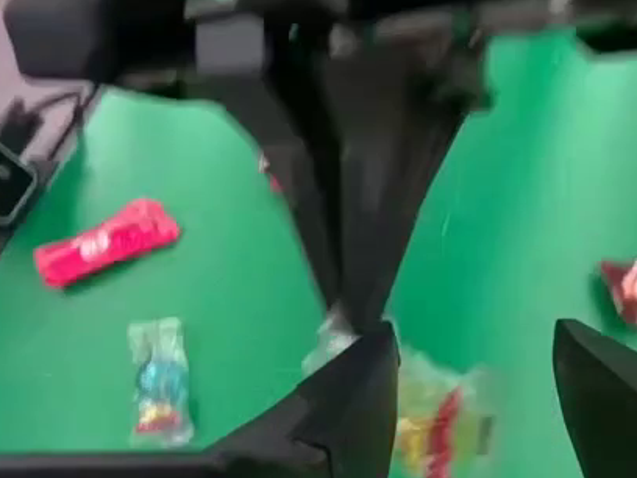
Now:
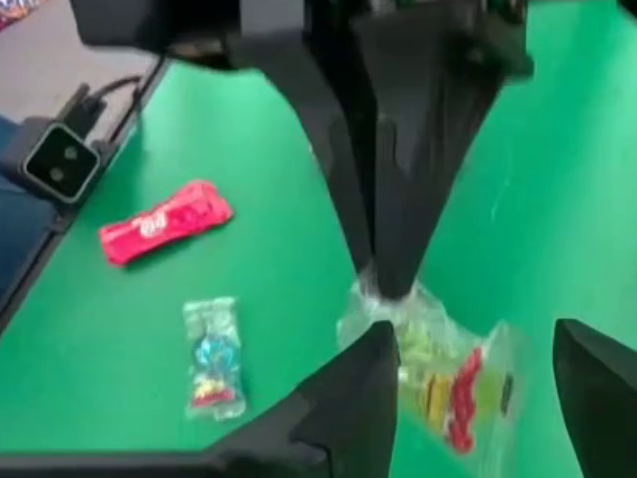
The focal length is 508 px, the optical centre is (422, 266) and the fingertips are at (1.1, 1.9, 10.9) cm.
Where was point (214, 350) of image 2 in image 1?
[160, 374]
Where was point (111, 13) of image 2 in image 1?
[56, 45]
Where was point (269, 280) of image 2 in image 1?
[219, 301]
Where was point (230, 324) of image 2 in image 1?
[177, 346]
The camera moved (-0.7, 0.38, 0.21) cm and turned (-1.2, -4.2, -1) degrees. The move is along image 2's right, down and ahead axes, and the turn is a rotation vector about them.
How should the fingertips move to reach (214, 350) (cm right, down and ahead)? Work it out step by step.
Same point in image 1: (160, 374)
Lens distortion: small
Without the rotation = (160, 374) rotated by (1.2, 4.2, 1) degrees = (205, 355)
Shift in x = 205 - 214 = -9 px, too small to triangulate
Estimated depth ~ 30.4 cm
Right of the camera = (x - centre x) * depth / focal length = (214 - 422) * 30.4 / 508 = -12.4 cm
Down from the camera = (y - centre y) * depth / focal length = (350 - 266) * 30.4 / 508 = 5.0 cm
Offset = (right, down, depth) - fingertips = (-12.4, 5.0, 30.4) - (1.1, 1.9, 10.9) = (-13.5, 3.1, 19.5) cm
Is that point where the fingertips would close? no
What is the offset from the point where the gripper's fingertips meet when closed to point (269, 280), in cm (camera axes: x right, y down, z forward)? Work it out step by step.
Same point in image 1: (219, 301)
Lens distortion: small
Without the rotation = (219, 301) rotated by (1.2, 4.2, 1) degrees = (261, 286)
Shift in x = 261 - 269 = -8 px, too small to triangulate
Estimated depth ~ 33.0 cm
Right of the camera = (x - centre x) * depth / focal length = (269 - 422) * 33.0 / 508 = -9.9 cm
Down from the camera = (y - centre y) * depth / focal length = (280 - 266) * 33.0 / 508 = 0.9 cm
Offset = (right, down, depth) - fingertips = (-9.9, 0.9, 33.0) - (1.1, 1.9, 10.9) = (-11.0, -1.0, 22.1) cm
Is that point where the fingertips would close? no
